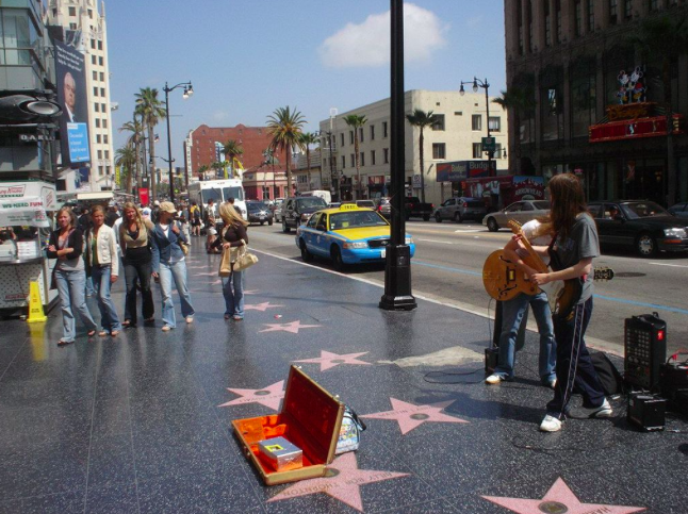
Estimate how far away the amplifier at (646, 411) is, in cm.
473.0
